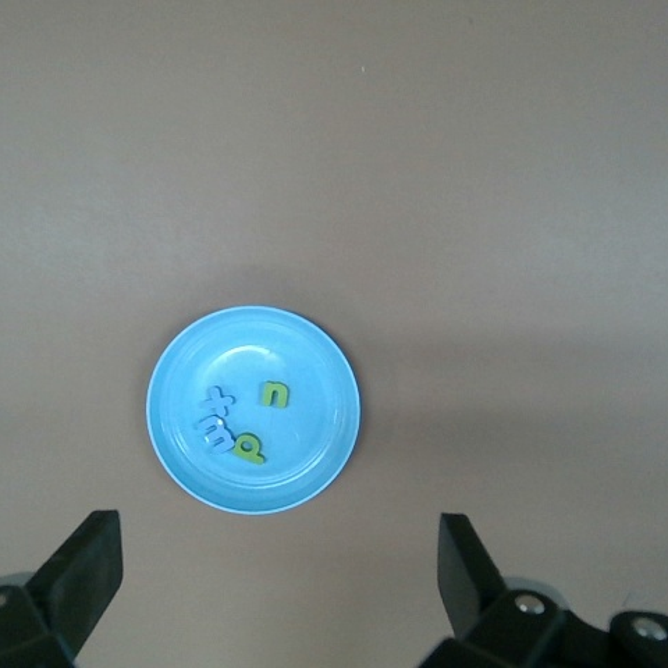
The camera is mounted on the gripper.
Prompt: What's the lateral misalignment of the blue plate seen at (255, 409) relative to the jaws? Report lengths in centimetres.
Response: Roughly 4.7 centimetres to the left for the blue plate seen at (255, 409).

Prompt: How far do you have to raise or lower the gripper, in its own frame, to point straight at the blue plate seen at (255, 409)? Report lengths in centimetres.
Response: The up/down move of the end effector in its own frame that lines it up with the blue plate seen at (255, 409) is 3.7 centimetres down.

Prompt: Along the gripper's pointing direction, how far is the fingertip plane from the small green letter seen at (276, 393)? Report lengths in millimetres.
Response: Still 358 millimetres.

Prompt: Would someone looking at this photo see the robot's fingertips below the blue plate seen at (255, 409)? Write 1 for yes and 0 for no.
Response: 1.

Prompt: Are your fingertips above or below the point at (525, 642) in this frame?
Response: The fingertips appear above the point at (525, 642) in the frame.

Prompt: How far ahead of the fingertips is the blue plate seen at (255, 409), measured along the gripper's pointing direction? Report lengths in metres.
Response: I'd say 0.358 metres.

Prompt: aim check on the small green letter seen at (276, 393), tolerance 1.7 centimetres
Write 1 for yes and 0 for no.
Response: 0

